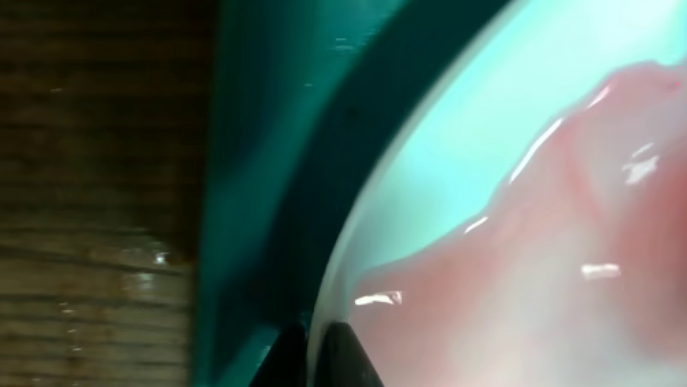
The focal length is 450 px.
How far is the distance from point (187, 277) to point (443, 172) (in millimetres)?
57

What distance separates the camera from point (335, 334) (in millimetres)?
86

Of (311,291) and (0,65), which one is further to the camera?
(311,291)

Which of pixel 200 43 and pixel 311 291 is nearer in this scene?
pixel 200 43

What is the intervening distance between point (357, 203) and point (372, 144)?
12 millimetres

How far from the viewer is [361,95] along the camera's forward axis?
8.0cm

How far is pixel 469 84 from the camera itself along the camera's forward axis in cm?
8.1

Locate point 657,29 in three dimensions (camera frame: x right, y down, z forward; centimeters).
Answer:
(5.7, -3.0, 8.3)

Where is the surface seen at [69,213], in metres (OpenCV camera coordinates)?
(-0.053, 0.004, 0.082)

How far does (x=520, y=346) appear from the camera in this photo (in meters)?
0.112

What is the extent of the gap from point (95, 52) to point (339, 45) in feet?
0.133

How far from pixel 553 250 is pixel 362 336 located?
0.046 metres

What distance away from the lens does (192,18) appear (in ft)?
0.233

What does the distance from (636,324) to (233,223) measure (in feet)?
0.342

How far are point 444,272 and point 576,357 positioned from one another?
0.164 feet

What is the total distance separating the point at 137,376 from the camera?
0.103 m

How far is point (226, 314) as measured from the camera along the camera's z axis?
0.318 feet

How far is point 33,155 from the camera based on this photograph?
7.6cm

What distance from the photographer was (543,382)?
0.119m

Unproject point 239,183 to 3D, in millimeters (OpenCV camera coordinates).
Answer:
(-20, -2, 84)
